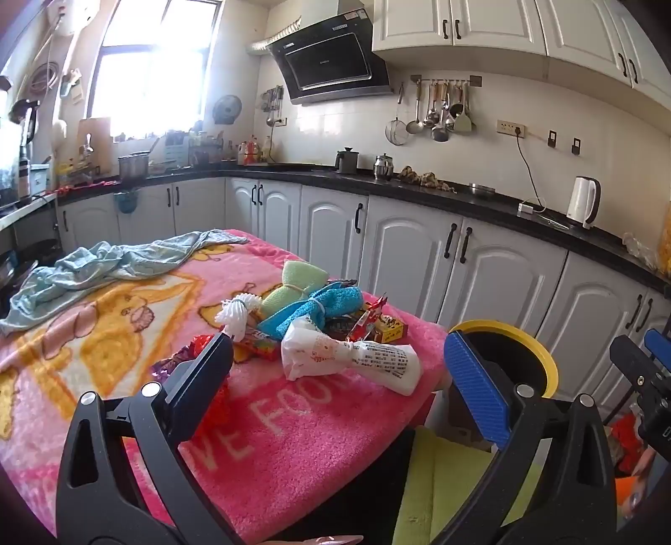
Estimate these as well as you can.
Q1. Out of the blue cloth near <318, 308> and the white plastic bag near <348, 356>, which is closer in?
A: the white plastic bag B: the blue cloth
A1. A

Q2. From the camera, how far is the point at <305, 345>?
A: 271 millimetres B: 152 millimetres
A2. A

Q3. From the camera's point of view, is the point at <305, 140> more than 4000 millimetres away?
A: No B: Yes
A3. A

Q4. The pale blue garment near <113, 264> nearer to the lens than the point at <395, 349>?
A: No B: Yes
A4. A

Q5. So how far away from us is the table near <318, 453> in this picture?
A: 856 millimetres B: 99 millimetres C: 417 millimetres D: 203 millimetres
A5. D

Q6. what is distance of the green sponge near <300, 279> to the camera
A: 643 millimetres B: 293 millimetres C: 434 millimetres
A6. C

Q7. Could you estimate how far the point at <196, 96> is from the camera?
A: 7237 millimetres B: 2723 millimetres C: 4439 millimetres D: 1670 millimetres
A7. D

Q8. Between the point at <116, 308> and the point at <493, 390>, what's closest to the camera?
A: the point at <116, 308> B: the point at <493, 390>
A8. B

